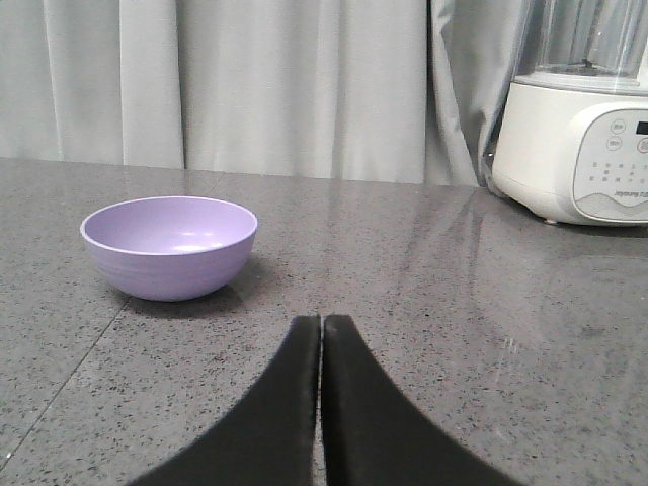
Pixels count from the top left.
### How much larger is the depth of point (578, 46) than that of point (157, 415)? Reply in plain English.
Estimated 41.4 cm.

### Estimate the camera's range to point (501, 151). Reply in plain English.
Roughly 71.0 cm.

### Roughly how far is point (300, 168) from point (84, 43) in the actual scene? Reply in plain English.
About 35.9 cm apart.

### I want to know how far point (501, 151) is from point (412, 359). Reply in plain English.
Around 45.5 cm, point to point.

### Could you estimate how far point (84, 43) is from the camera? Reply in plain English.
Roughly 73.0 cm from the viewpoint.

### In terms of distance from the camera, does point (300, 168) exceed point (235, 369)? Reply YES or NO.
YES

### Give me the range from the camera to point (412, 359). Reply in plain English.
It's about 34.6 cm away.

